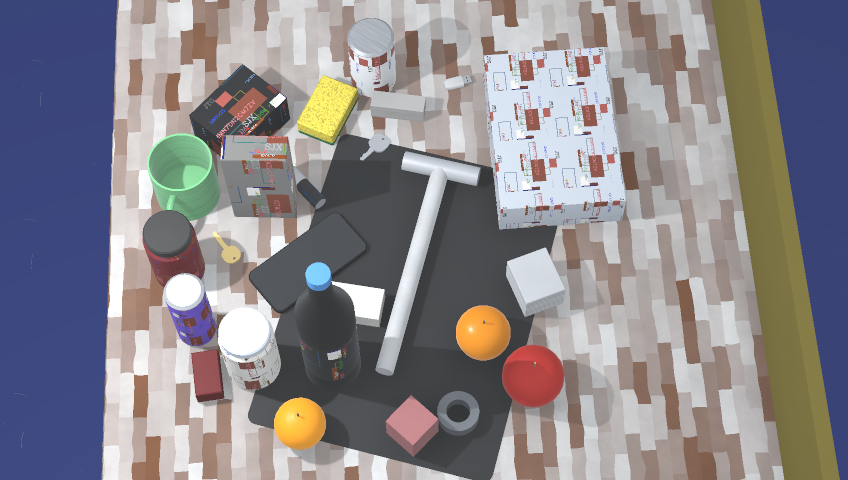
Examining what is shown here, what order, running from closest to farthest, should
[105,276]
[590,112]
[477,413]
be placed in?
[477,413] < [590,112] < [105,276]

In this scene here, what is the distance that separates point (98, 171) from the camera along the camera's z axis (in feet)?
11.148

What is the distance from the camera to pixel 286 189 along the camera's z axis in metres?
2.242

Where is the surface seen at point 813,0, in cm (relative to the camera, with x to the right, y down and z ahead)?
(84.6, -52.0, 356.1)

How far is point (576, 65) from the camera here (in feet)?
7.711

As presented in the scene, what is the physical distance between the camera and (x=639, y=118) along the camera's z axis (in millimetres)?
2387

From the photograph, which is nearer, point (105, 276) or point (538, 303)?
point (538, 303)

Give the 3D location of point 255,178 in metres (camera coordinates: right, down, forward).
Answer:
(-0.228, -0.083, 2.215)

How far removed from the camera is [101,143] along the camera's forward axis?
342.6 cm

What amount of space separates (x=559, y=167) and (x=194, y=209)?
513mm

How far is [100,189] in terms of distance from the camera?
3.380 m

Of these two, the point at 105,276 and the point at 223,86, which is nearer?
the point at 223,86

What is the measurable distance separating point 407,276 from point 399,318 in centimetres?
6.3

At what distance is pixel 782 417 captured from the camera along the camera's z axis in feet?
7.034

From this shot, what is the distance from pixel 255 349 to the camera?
82.67 inches

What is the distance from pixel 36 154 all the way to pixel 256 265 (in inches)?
50.41

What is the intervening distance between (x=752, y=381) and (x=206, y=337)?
740 millimetres
